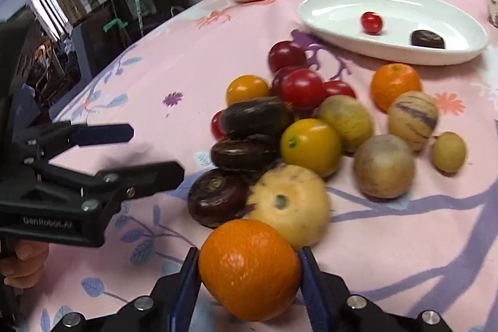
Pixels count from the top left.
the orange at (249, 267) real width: 46 millimeters
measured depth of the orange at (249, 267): 92 millimeters
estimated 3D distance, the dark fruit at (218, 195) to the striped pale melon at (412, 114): 131 millimeters
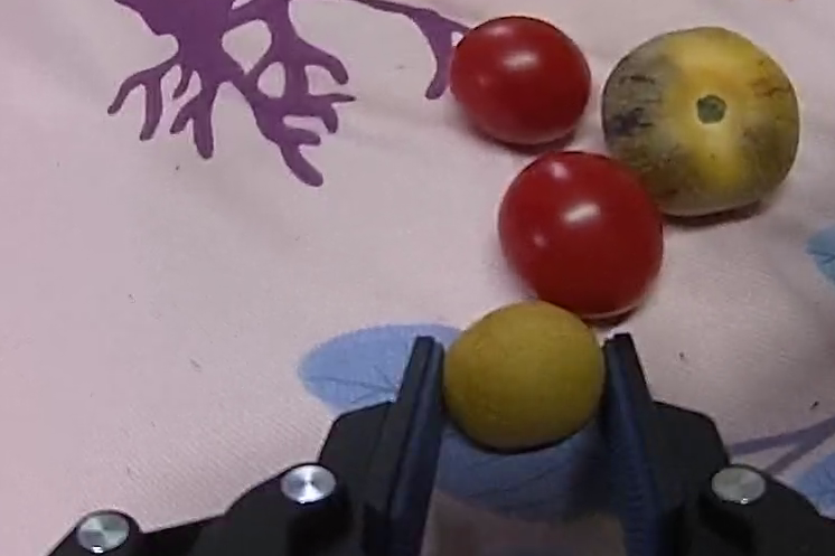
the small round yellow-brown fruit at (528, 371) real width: 27 millimeters
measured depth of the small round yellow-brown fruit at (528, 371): 106 millimeters
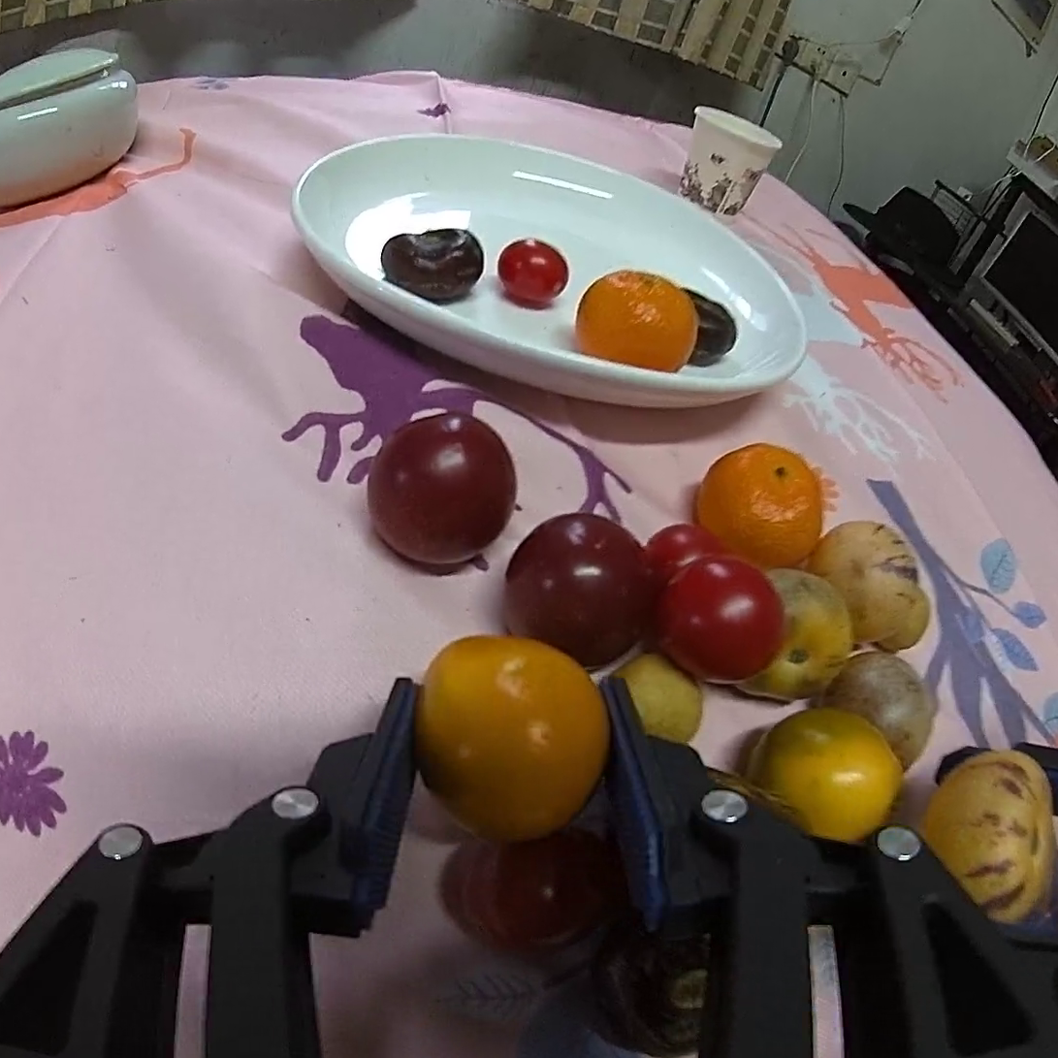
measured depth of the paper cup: 346 millimeters
